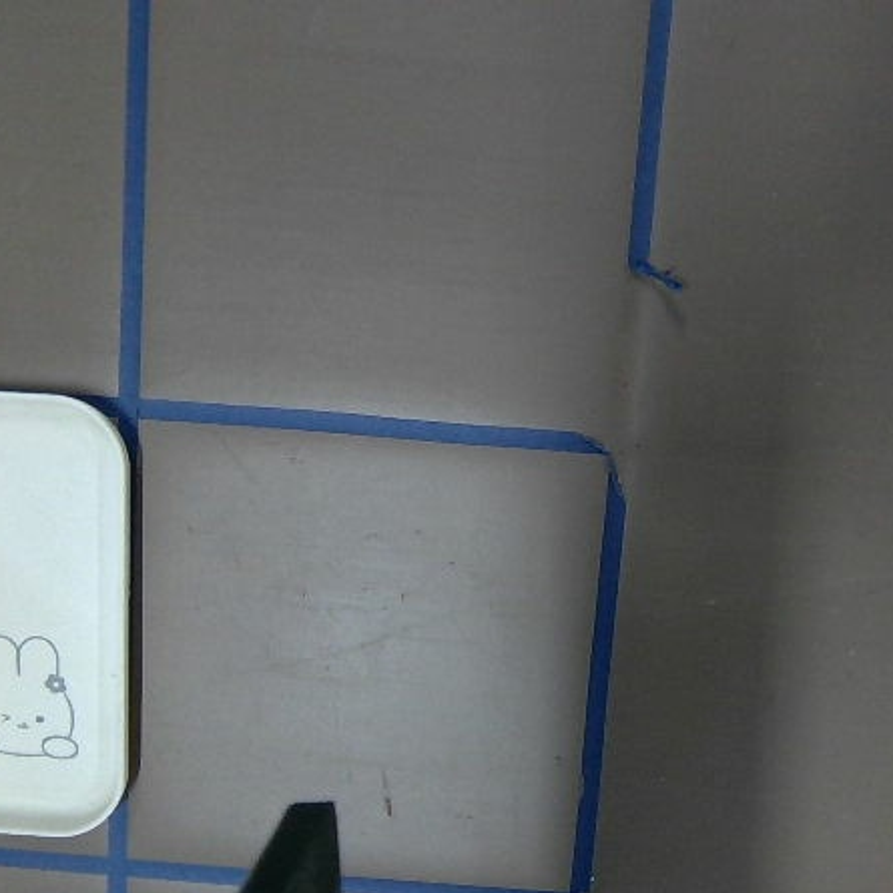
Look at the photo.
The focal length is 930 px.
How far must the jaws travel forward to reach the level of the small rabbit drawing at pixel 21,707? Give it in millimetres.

300 millimetres more.

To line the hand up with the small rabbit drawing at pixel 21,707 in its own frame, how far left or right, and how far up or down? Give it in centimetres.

Go 28.7 centimetres to the left and 9.0 centimetres down.

